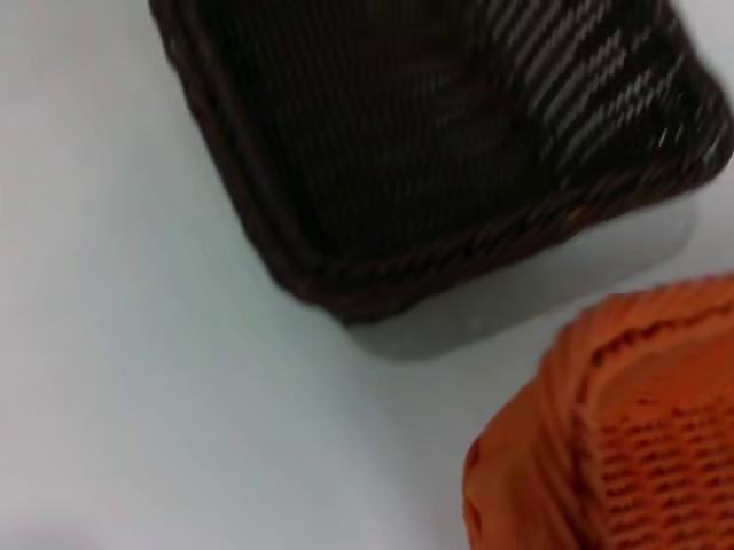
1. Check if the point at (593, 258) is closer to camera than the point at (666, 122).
No.
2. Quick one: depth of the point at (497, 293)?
Looks like 341mm.
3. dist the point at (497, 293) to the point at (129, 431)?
It comes to 180mm.
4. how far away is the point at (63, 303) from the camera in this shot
Looks like 317mm.
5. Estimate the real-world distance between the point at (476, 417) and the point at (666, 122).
My estimate is 156mm.
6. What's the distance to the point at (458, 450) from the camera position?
The point at (458, 450) sits about 310mm away.
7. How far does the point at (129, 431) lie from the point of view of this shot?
Roughly 299mm.
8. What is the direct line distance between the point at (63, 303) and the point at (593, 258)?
About 256mm apart.
